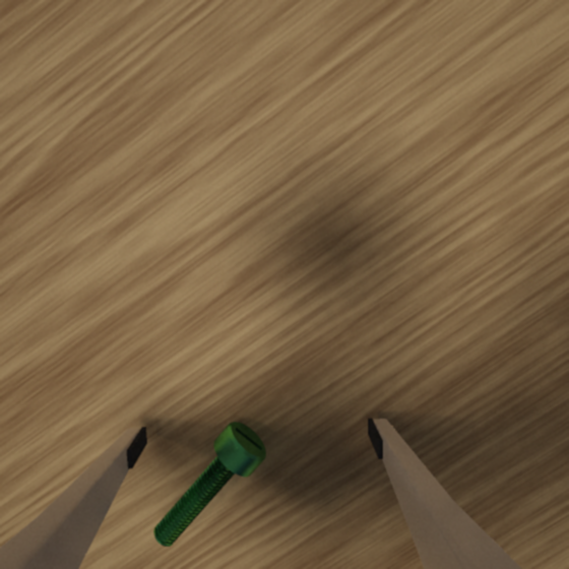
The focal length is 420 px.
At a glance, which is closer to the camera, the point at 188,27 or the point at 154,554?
the point at 188,27

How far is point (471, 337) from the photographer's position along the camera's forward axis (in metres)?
0.16

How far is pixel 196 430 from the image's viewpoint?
16.9cm

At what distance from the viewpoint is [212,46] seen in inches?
5.85

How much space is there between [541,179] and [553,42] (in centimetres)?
4.8

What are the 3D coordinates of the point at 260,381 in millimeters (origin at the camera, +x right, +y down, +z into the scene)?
(-9, 39, 166)

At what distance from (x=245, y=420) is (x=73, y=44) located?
0.15 meters

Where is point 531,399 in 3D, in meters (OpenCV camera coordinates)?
(0.099, 0.046, 0.166)

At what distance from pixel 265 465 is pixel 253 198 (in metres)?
0.11

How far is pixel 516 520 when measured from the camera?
174 millimetres

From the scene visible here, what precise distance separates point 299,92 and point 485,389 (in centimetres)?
13.5

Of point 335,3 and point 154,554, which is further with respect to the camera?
point 154,554

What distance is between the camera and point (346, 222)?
0.515 feet

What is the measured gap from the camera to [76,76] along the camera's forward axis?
150mm

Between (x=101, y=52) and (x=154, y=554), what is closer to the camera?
(x=101, y=52)

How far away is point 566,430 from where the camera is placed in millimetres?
168

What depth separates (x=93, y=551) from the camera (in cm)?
17.6
